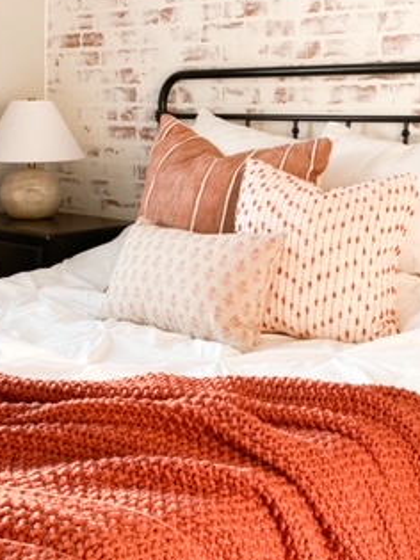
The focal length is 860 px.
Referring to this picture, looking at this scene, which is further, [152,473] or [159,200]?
[159,200]

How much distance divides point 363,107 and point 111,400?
1573 millimetres

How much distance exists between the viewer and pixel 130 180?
3191 mm

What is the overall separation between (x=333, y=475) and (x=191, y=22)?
216cm

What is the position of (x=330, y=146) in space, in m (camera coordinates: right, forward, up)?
(0.30, 2.10, 0.33)

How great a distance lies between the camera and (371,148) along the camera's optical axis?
2.21 m

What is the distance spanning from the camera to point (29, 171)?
3.08m

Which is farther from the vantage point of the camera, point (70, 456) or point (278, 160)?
point (278, 160)

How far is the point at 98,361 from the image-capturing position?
1.59m

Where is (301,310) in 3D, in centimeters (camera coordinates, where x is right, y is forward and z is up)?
(18, 173, -6)

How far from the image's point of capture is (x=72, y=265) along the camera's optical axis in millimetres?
2474

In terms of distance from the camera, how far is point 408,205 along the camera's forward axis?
5.75 ft

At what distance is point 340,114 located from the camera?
8.21 ft

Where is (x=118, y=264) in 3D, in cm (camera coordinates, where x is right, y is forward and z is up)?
(-20, 195, 4)

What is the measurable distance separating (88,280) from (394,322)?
3.02 feet

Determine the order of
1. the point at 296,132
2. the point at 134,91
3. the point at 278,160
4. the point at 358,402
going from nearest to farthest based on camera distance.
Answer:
the point at 358,402 → the point at 278,160 → the point at 296,132 → the point at 134,91

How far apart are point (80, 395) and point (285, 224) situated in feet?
2.27

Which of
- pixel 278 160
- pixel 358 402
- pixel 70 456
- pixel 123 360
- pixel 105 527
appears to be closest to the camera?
pixel 105 527

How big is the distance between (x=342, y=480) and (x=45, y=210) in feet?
7.08

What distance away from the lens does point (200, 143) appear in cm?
231

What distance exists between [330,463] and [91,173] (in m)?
2.41

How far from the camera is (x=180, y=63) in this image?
2954mm

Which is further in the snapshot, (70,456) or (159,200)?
(159,200)
